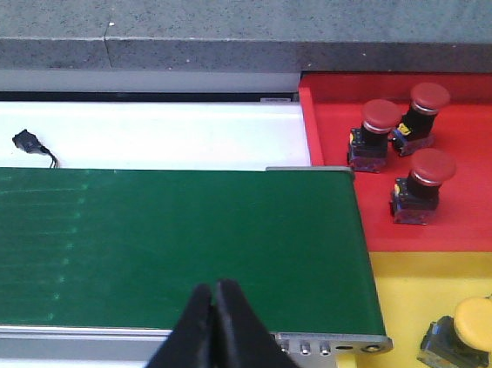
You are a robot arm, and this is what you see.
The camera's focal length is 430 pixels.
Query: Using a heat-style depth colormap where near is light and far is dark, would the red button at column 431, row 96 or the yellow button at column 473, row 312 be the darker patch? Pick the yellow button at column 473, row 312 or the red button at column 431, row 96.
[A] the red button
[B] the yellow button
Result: A
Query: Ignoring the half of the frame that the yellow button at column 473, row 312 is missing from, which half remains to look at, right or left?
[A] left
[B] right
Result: B
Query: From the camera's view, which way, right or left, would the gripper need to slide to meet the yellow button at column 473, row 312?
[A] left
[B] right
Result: B
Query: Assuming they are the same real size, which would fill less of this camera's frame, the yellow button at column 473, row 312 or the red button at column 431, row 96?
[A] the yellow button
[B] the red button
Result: B
